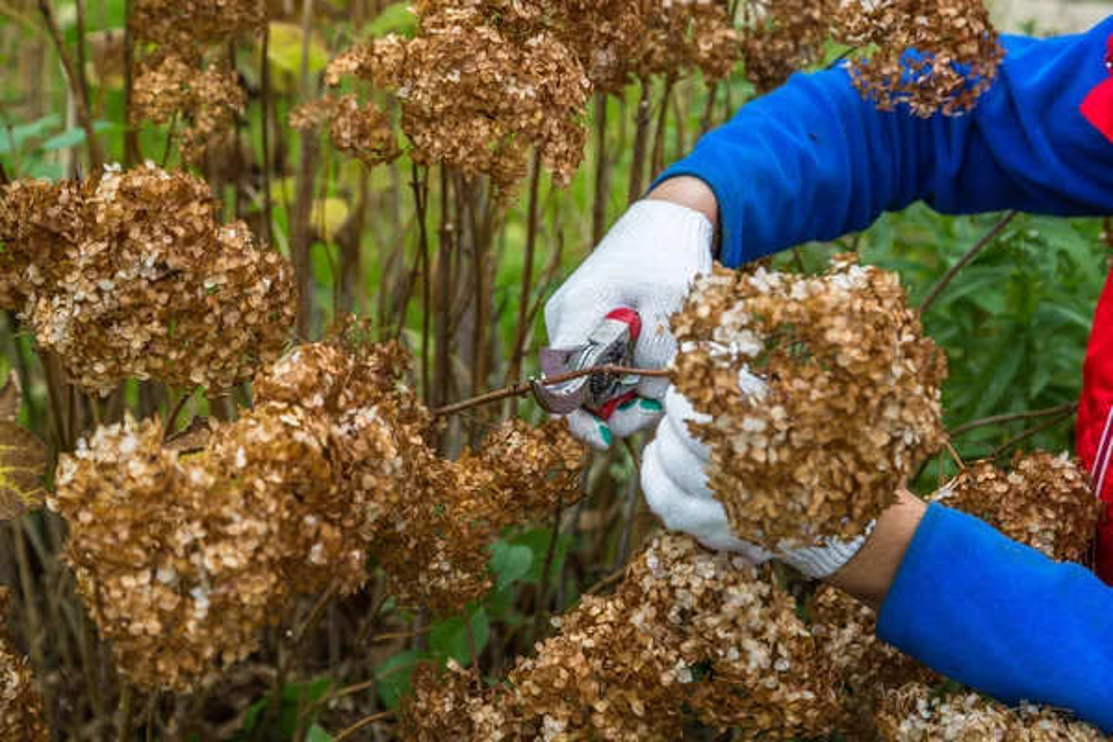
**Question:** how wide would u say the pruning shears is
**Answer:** 5.6cm.

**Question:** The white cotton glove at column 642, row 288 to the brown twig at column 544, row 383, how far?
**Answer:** 15.0cm.

